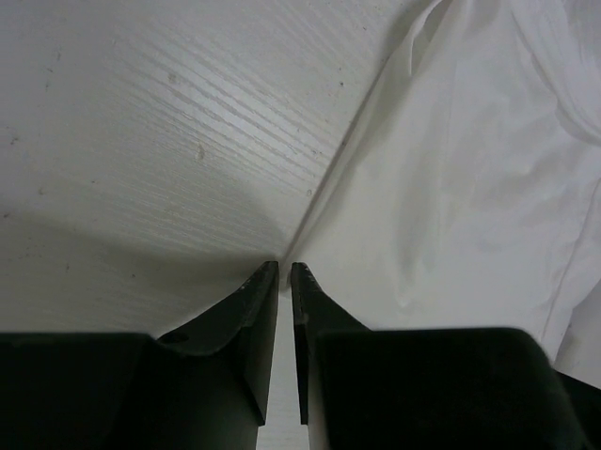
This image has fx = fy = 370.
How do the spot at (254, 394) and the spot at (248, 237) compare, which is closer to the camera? the spot at (254, 394)
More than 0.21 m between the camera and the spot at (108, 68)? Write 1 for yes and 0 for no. 0
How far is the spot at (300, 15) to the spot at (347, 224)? about 0.09 m
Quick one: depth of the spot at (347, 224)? about 0.17 m
